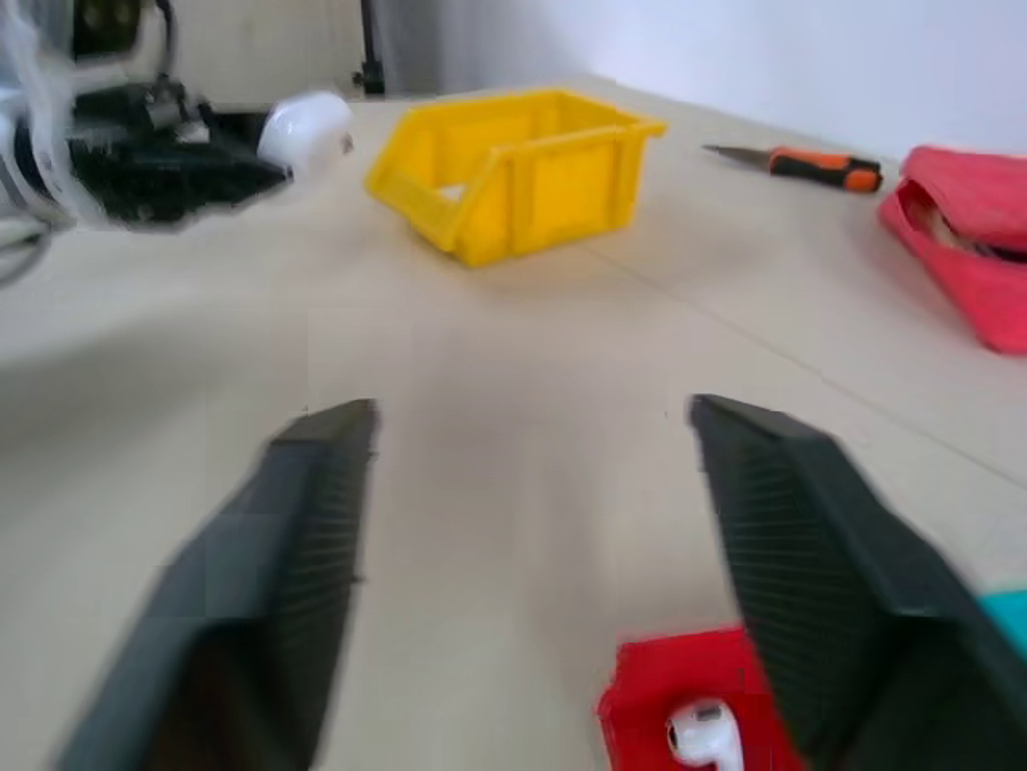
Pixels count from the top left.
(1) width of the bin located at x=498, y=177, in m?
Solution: Around 0.199 m, I'd say.
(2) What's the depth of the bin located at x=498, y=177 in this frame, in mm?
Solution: Its depth is about 398 mm.
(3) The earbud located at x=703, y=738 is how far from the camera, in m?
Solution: It's roughly 0.178 m from the lens.
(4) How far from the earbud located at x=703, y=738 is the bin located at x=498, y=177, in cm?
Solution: That's roughly 32.4 cm.
